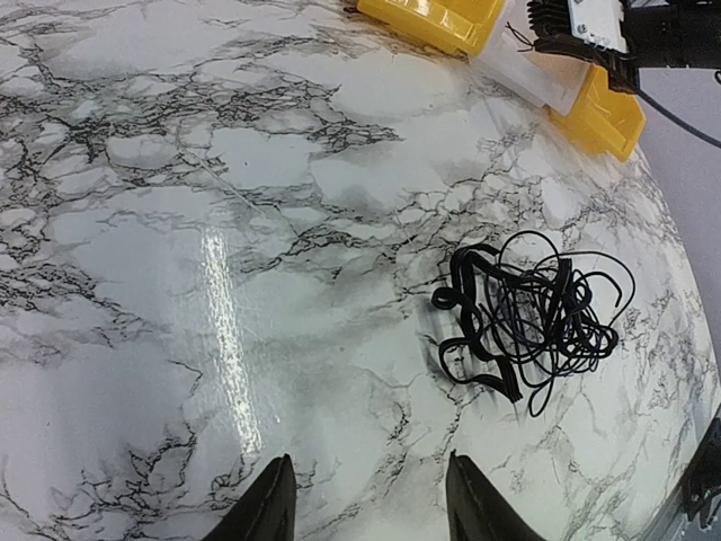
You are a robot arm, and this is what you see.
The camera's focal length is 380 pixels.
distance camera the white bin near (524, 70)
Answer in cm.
30.4
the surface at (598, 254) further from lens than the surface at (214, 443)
Yes.
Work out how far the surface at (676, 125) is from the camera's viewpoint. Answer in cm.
49.5
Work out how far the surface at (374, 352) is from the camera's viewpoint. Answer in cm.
18.8
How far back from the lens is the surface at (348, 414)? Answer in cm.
17.2
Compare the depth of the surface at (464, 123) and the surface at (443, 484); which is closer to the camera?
surface at (443, 484)
